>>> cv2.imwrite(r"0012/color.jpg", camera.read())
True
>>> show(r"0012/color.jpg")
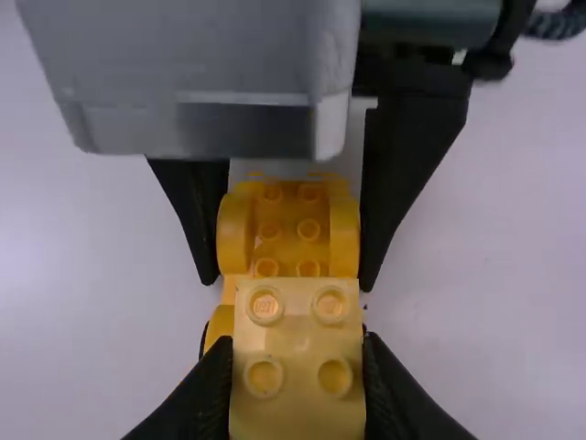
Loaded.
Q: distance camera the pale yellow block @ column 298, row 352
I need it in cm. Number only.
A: 9.1
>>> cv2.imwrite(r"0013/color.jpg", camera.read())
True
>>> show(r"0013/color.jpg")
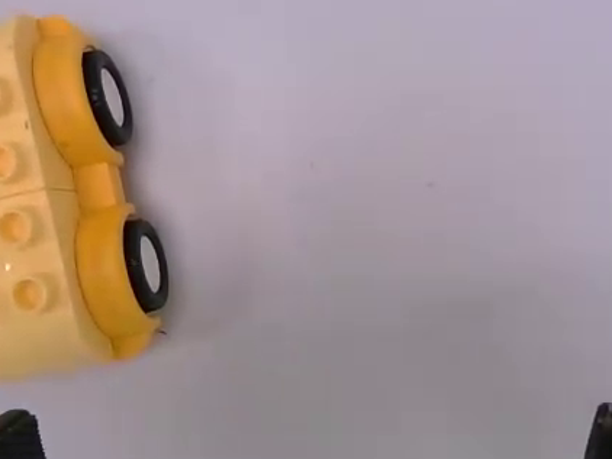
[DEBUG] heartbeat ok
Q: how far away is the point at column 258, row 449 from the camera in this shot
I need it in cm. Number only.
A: 17.8
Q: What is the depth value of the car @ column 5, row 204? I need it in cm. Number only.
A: 13.5
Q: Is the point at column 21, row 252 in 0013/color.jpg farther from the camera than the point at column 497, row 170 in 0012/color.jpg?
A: No
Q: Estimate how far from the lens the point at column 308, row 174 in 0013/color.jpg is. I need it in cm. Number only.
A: 17.4
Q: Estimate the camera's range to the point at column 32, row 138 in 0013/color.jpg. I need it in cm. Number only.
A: 13.5
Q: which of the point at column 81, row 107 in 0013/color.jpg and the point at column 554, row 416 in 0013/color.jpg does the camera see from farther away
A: point at column 554, row 416 in 0013/color.jpg
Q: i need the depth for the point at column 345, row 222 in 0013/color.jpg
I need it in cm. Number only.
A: 17.5
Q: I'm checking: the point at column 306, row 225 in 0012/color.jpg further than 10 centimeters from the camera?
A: Yes
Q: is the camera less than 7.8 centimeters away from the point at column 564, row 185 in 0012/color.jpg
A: No
